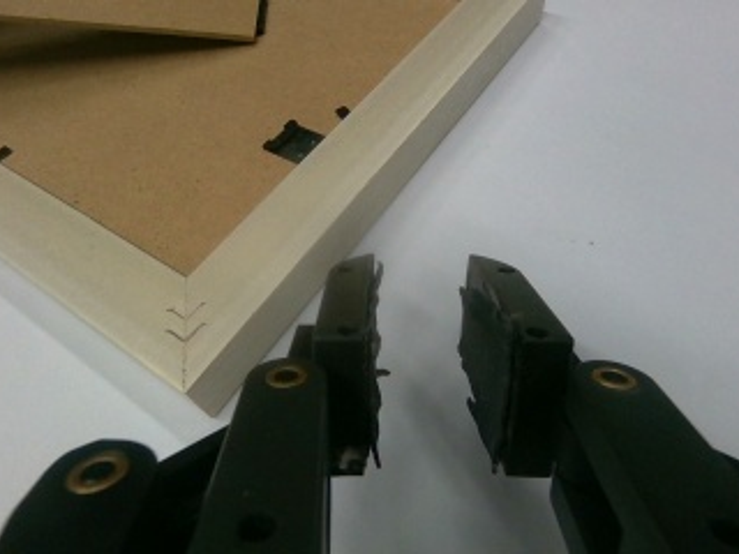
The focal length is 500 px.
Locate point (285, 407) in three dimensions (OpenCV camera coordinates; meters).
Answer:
(-0.011, 0.017, 0.064)

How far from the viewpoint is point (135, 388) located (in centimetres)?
13.5

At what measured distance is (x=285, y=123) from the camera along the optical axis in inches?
6.65

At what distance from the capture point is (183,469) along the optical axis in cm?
6.4

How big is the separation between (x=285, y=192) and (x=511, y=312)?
8.5 centimetres

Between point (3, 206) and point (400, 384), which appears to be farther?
point (3, 206)

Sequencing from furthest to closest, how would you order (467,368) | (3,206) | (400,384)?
(3,206)
(400,384)
(467,368)

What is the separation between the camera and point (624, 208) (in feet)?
0.499

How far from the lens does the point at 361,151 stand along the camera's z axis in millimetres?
150

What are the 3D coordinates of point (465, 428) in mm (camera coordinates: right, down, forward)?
(23, 36, 121)

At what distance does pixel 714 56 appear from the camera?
18.8 cm

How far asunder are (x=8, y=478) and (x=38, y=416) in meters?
0.016

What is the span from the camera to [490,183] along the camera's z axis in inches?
6.41

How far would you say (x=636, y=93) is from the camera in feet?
0.592

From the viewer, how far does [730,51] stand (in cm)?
18.9

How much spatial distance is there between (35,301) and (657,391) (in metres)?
0.166

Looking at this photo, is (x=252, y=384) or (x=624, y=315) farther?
(x=624, y=315)

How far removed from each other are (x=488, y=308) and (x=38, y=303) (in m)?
0.140

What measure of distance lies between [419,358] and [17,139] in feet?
0.531

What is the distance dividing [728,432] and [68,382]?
16.7 centimetres

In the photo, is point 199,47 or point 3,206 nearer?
point 3,206

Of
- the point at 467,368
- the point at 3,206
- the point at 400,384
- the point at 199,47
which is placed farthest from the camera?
the point at 199,47

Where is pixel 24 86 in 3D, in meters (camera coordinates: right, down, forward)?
(-0.136, -0.075, 0.196)
